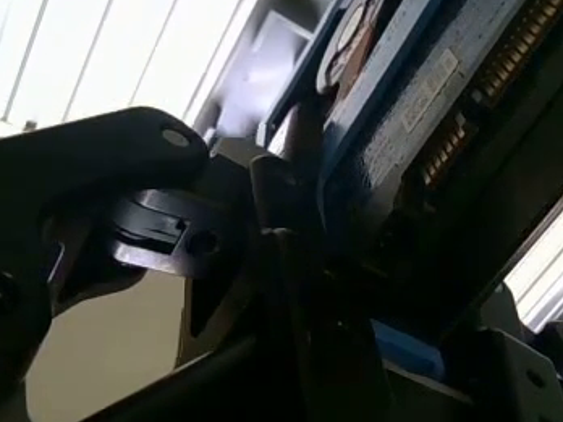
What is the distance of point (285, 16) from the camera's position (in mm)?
416

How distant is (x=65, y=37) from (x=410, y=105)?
412 mm

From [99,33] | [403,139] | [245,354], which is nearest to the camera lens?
[245,354]

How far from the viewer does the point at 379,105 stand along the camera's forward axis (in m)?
0.127

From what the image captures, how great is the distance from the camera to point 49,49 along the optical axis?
477 millimetres

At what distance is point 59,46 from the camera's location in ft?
1.560

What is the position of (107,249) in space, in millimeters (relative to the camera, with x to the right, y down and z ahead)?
(-28, 6, 105)

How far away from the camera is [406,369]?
107 mm

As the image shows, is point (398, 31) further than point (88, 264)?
Yes

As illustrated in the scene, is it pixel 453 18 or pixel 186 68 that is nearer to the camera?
pixel 453 18

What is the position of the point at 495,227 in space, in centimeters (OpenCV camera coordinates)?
(3.5, 0.3, 10.1)

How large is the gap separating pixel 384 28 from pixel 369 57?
0.037 feet

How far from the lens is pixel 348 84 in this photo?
0.149 meters

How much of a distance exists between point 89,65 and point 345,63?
0.365 metres

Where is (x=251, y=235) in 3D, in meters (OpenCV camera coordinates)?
(-0.005, 0.004, 0.107)

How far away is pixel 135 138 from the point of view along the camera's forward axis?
0.348 ft

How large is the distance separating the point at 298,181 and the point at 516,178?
4.2cm

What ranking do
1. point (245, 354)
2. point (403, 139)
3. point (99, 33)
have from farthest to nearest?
point (99, 33) > point (403, 139) > point (245, 354)

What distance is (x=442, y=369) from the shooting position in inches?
4.27

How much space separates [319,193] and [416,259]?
29 millimetres

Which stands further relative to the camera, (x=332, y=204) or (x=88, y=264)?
(x=332, y=204)

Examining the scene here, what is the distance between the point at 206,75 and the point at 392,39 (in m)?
0.364

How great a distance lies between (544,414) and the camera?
0.088 m
